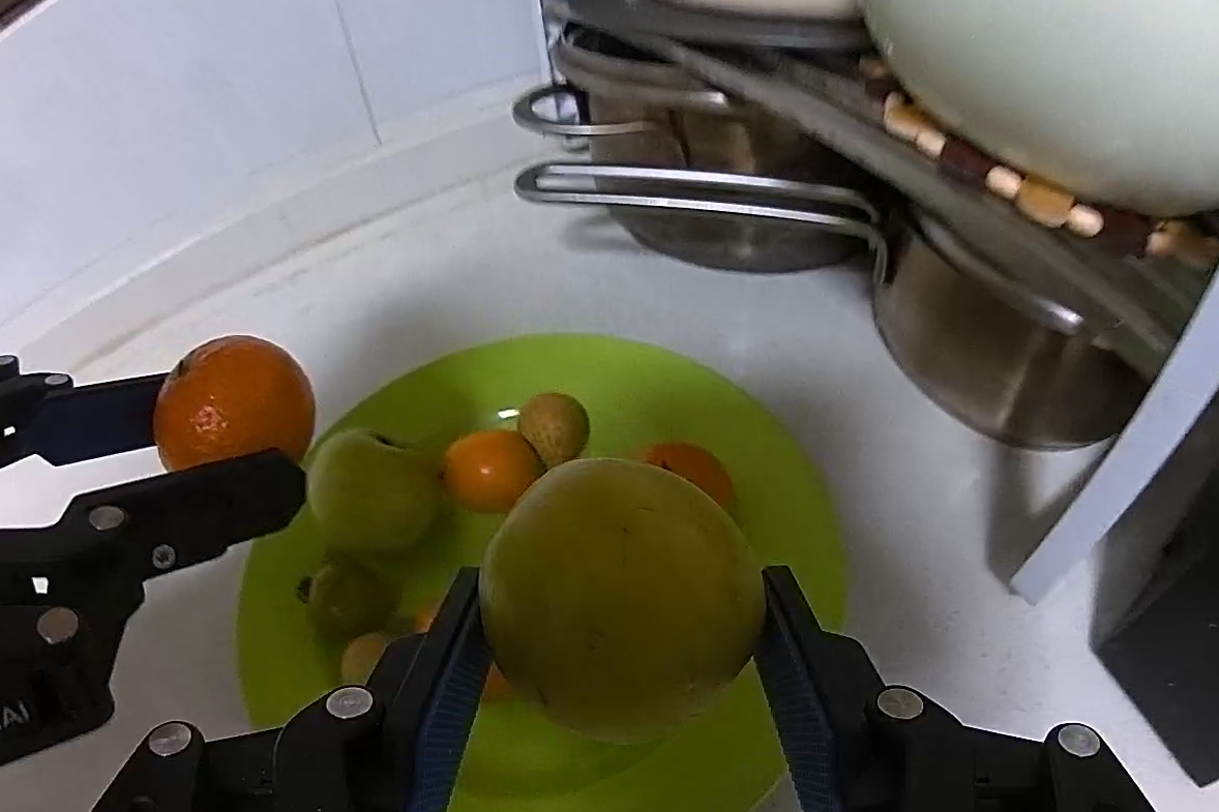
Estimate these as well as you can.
Operator: If you scanned the image starting at its left edge, which would you reach last, the yellow-green fruit @ (622,591) or the green apple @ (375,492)?
Robot: the yellow-green fruit
Operator: Looking from the camera, on which side of the green apple would you find the yellow-green fruit @ (622,591), left or right?
Robot: right
Operator: By the rule that equal-sized things look smaller with distance, which of two equal-sized objects at these positions would seem smallest, the yellow-green fruit @ (622,591) or the green apple?
Robot: the green apple
Operator: Advising a photographer using on-camera flash on two matching objects: which risks being overexposed, the yellow-green fruit @ (622,591) or the green apple?
Robot: the yellow-green fruit
